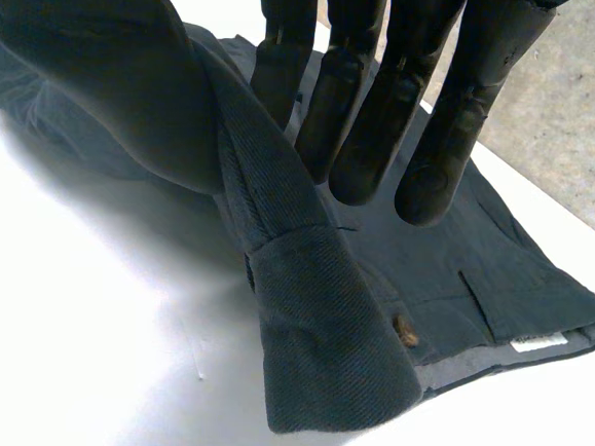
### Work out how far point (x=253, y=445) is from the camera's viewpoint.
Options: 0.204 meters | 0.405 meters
0.204 meters

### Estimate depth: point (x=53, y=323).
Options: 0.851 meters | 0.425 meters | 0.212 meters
0.212 meters

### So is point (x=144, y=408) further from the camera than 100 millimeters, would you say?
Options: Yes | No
Yes

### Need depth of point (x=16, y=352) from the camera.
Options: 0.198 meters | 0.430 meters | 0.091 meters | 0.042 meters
0.198 meters

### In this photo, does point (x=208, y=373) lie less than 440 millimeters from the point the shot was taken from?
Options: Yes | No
Yes

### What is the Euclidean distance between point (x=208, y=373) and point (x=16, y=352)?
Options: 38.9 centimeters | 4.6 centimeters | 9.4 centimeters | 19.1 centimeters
9.4 centimeters

